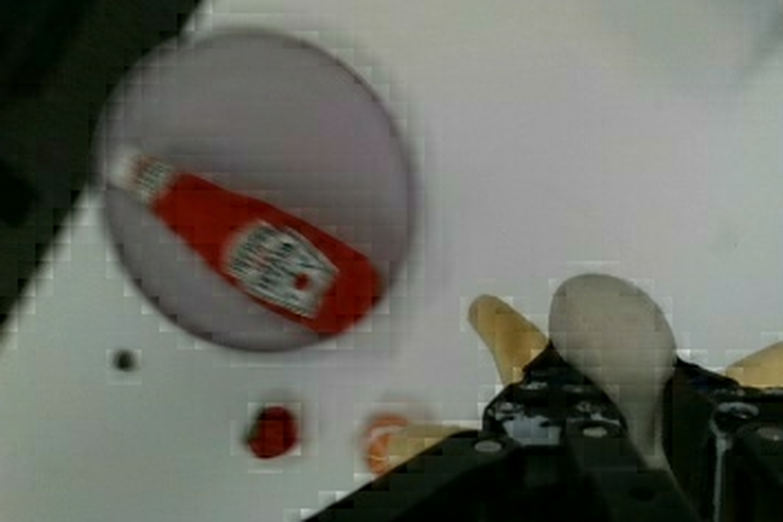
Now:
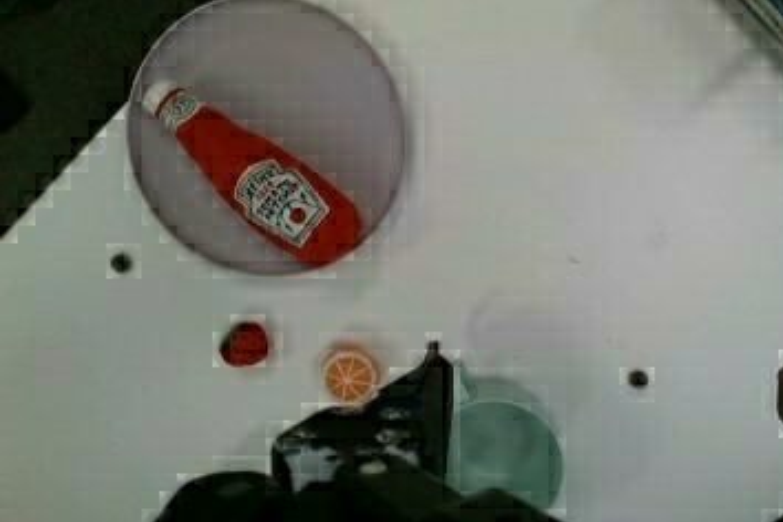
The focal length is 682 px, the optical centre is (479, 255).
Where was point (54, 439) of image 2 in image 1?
out of view
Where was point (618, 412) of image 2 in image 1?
hidden
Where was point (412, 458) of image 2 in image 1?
on the gripper
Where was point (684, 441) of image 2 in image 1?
hidden
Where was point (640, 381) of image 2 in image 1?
hidden
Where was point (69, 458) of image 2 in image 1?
out of view
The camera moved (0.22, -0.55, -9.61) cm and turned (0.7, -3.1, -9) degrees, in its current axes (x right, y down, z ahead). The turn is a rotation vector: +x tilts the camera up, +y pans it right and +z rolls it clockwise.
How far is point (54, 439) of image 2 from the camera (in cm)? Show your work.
In image 1: out of view, so can't triangulate
Estimated depth ≈ 63.1 cm
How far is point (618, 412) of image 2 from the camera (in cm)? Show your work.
In image 1: hidden, so can't triangulate
Estimated depth ≈ 63.5 cm
